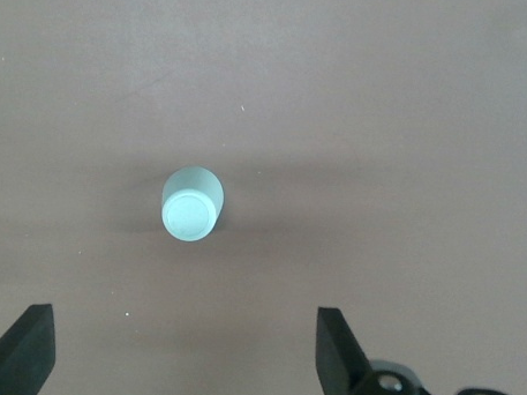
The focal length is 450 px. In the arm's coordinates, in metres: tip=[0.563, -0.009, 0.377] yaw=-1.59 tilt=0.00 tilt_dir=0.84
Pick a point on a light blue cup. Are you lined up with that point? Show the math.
Light blue cup: pixel (192, 191)
Going straight down, the gripper lands at: (208, 169)
Offset right in the picture ~ -0.015 m
Offset up in the picture ~ -0.010 m
Picture right, in the arm's axes = (cos(yaw), sin(yaw)) = (cos(-1.59), sin(-1.59)) = (-0.019, -1.000)
Picture up, in the arm's axes = (-sin(yaw), cos(yaw)) = (1.000, -0.019)
Move = offset right * picture right + offset up * picture up = -0.015 * (-0.019, -1.000) + (-0.010) * (1.000, -0.019) = (-0.010, 0.015) m
New position = tip + move = (0.563, -0.009) + (-0.010, 0.015) = (0.553, 0.006) m
Length of the move = sqrt((-0.010)**2 + 0.015**2) = 0.018 m
Lined up (within 0.02 m)? 0.018 < 0.02, so yes
